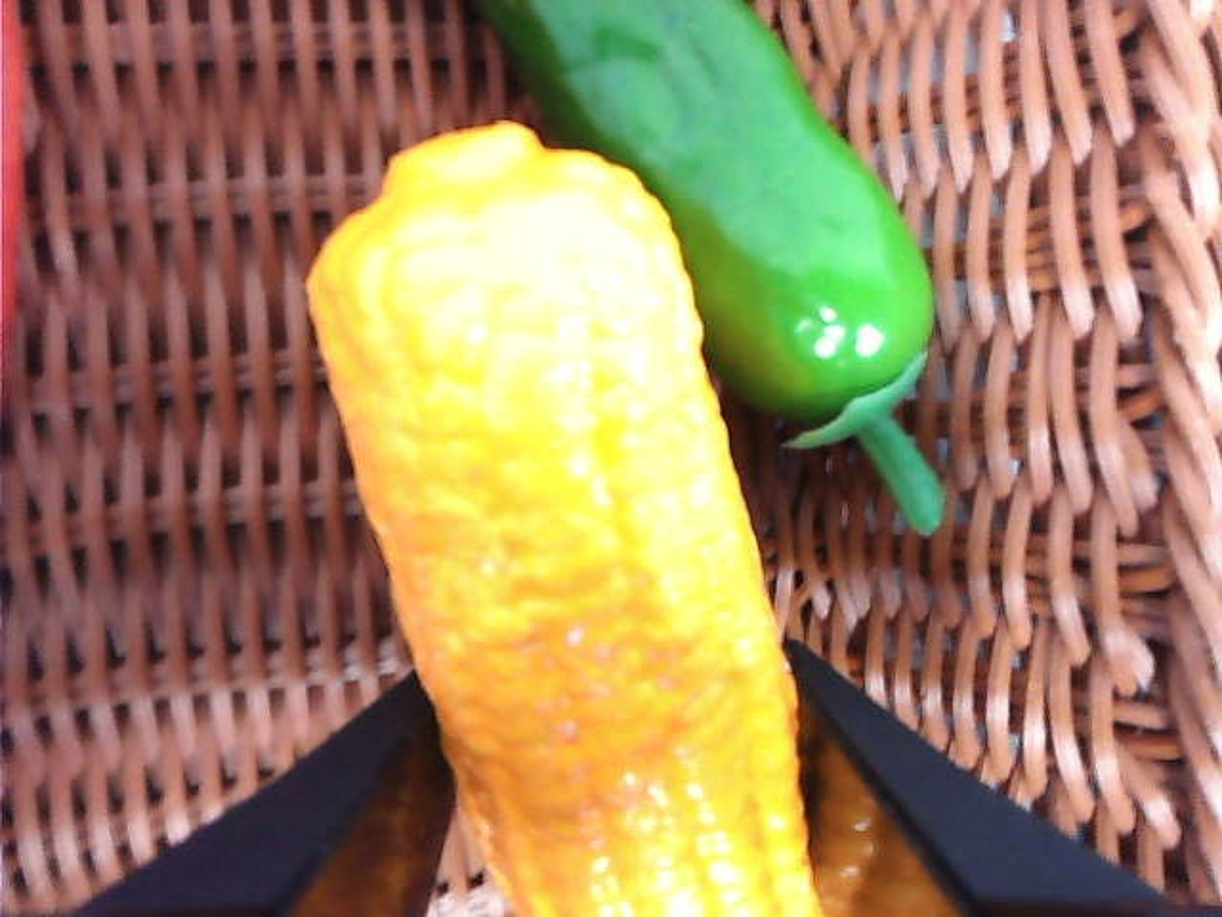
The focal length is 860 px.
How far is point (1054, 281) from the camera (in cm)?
11.5
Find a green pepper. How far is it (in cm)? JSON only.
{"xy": [684, 90], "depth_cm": 11.1}
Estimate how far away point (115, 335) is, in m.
0.127
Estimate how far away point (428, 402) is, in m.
0.081
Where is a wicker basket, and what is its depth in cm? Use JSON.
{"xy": [197, 602], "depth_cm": 13.2}
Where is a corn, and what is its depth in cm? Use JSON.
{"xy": [506, 323], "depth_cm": 7.9}
